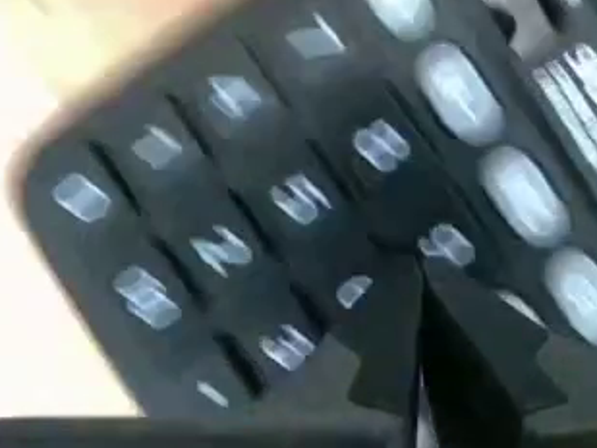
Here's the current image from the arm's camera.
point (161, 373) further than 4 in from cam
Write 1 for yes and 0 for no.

1

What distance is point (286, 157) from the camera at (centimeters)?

About 11.5 cm.

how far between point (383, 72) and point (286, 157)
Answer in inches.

About 0.9 in.

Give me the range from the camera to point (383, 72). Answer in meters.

About 0.111 m.

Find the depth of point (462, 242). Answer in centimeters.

About 11.1 cm.

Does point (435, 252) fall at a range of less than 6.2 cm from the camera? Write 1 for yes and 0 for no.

0

